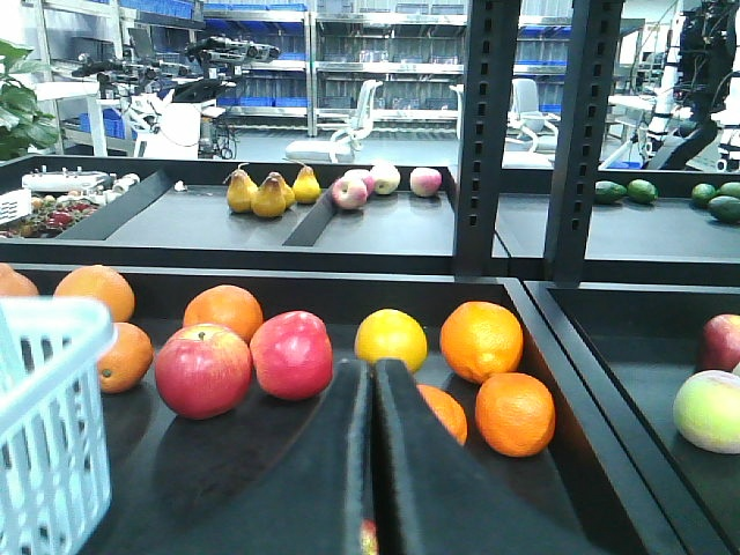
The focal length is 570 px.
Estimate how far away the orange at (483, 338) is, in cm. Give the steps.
True size ≈ 9.4 cm
Endpoints: (443, 354), (520, 324)
Apparent size = √((520 − 443)² + (354 − 324)²) = 83 px
Distance from the camera = focal length × true size ÷ apparent size = 570 × 9.4 ÷ 83 = 64.6 cm
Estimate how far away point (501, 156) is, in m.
0.78
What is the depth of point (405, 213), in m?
1.35
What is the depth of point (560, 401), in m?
0.54
